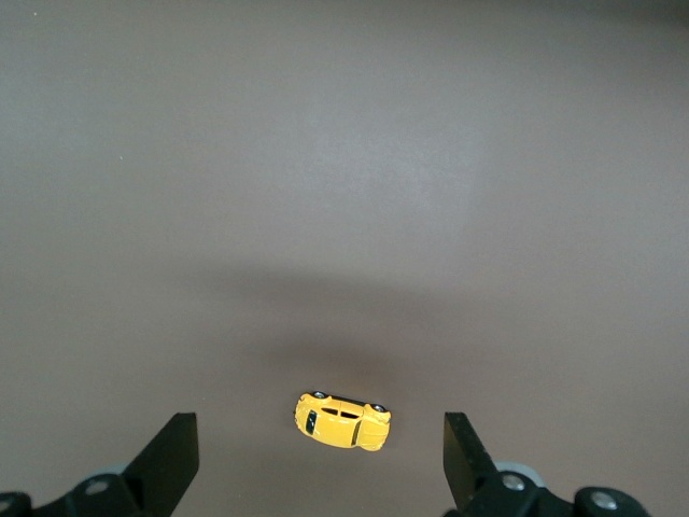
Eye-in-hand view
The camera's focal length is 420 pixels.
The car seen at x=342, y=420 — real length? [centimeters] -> approx. 10.5 centimeters
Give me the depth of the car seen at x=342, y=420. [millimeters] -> approx. 440 millimeters
